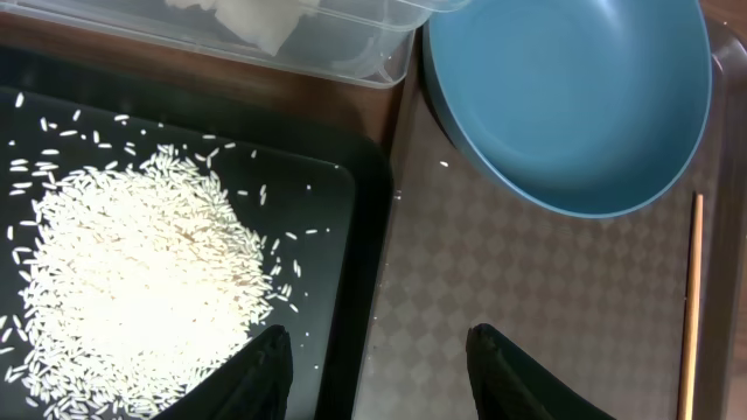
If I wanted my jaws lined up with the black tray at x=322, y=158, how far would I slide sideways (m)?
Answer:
left: 0.031 metres
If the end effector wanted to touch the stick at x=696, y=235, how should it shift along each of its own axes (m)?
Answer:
right: 0.255 metres, down: 0.077 metres, forward: 0.190 metres
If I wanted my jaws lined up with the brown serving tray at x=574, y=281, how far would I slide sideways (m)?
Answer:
right: 0.141 metres
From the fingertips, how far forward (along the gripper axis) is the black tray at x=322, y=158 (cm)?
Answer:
14.0 centimetres
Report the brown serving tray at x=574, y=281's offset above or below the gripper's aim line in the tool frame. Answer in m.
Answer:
down: 0.091 metres
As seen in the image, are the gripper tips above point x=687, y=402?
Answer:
yes
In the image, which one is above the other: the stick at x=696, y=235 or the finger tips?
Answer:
the stick at x=696, y=235
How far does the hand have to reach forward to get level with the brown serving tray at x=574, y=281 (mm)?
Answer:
148 millimetres
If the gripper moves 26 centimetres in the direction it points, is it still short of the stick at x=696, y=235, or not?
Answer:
no
